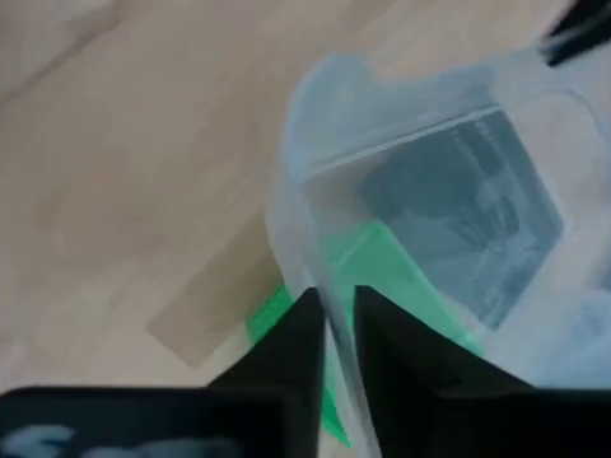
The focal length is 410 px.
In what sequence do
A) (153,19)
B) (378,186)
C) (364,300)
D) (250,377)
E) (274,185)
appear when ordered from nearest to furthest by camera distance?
(250,377), (364,300), (153,19), (274,185), (378,186)

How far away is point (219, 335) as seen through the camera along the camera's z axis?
279 mm

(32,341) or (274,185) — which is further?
(274,185)

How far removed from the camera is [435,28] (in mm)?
336

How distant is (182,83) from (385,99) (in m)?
0.153

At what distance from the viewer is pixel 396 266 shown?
261mm

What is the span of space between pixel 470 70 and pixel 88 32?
296 millimetres

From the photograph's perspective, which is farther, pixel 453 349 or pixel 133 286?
pixel 133 286

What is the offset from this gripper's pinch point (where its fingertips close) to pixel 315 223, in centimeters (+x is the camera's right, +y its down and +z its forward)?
(-0.2, -2.3, 19.0)

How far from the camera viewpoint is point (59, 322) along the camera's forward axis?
0.764 feet

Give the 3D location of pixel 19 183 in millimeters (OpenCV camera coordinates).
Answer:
(-154, -24, 217)

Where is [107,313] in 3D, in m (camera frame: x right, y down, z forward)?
(-0.119, 0.051, 0.244)

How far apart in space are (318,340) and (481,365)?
0.027m

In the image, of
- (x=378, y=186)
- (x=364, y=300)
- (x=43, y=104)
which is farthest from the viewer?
(x=378, y=186)

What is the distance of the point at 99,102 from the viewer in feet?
0.756

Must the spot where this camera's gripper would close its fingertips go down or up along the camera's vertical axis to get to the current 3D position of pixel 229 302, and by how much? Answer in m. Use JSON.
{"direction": "down", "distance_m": 0.031}

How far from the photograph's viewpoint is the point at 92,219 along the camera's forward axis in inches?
9.26

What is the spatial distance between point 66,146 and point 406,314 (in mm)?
217

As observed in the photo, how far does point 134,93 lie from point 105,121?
24mm

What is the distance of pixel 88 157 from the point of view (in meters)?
0.231

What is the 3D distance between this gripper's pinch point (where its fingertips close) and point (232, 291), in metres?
0.182

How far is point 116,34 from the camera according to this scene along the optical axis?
23.1 cm

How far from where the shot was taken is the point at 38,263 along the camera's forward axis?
0.225 m

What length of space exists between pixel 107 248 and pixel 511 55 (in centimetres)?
37.6

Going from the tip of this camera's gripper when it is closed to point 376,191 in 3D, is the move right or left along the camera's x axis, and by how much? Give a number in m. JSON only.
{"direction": "right", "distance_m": 0.045}

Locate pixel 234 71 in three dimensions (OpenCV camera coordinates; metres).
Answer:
(-0.046, -0.101, 0.265)
